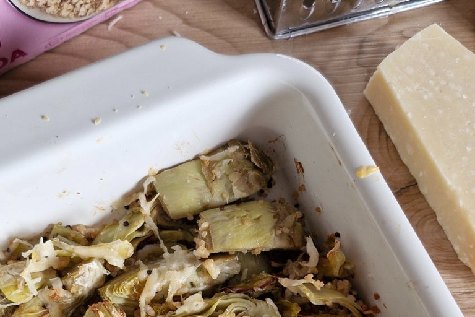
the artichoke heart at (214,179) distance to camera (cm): 34.0
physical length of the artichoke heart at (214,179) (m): 0.052
